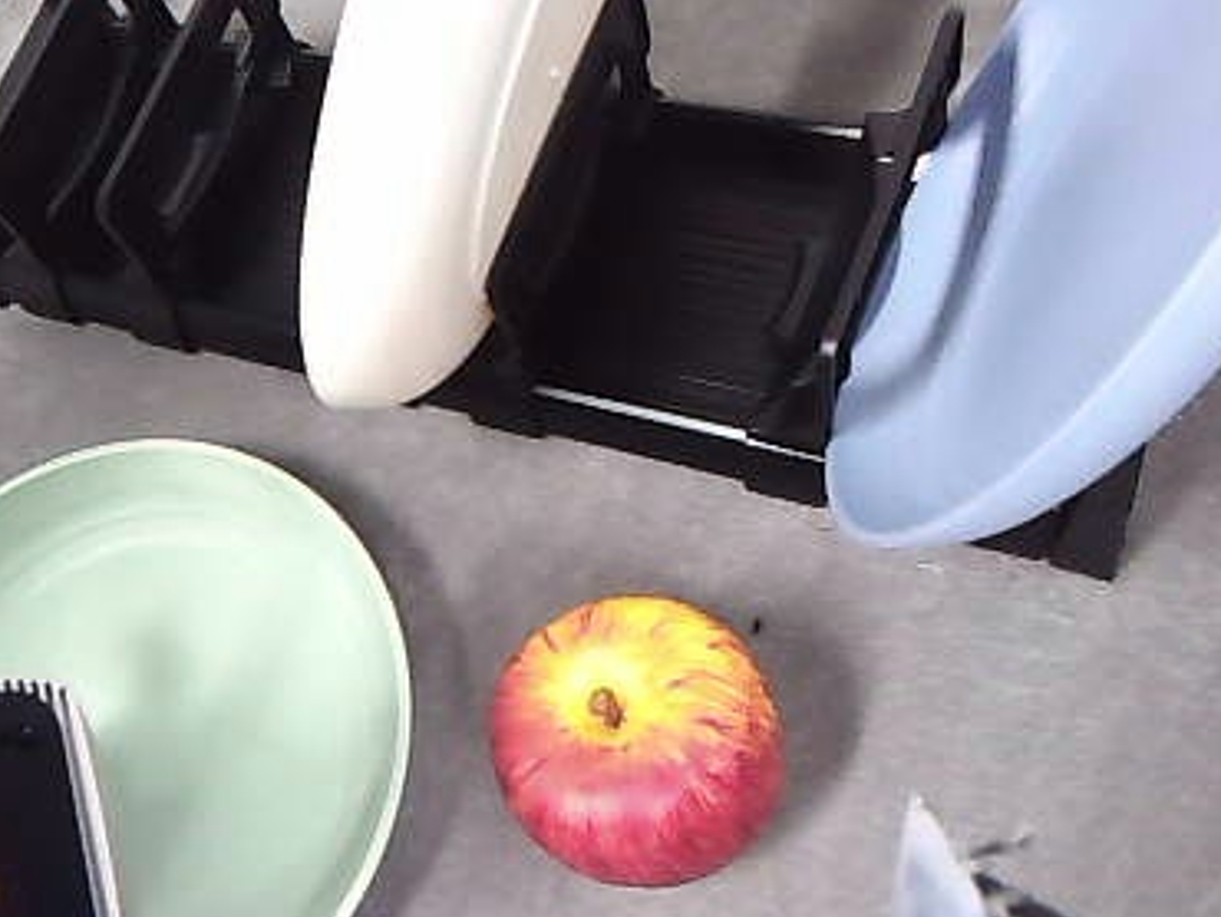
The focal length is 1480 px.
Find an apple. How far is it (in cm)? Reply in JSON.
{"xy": [631, 740], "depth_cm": 35.4}
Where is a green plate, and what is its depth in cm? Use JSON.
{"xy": [193, 667], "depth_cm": 47.2}
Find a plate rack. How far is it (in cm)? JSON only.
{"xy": [688, 239], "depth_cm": 46.6}
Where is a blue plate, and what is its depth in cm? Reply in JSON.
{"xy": [1133, 173], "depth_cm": 34.9}
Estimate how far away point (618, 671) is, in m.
0.362
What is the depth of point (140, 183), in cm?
47.3
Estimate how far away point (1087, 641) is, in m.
0.390
